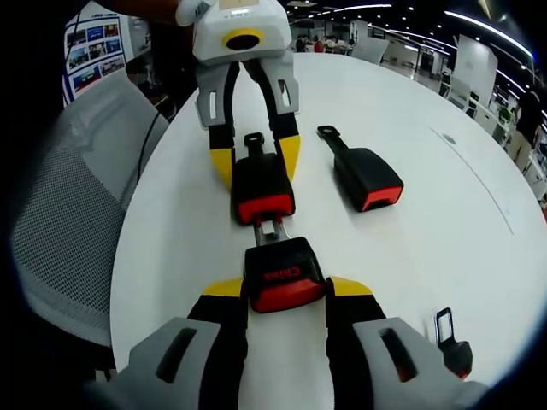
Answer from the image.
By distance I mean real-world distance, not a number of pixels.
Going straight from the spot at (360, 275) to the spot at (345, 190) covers 8.8 cm.
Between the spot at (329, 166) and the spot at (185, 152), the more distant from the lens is the spot at (185, 152).
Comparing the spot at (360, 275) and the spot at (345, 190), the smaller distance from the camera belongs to the spot at (360, 275).
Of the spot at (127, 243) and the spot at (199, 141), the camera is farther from the spot at (199, 141).
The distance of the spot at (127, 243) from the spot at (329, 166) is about 25.4 cm.
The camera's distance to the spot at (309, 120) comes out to 27.7 cm.
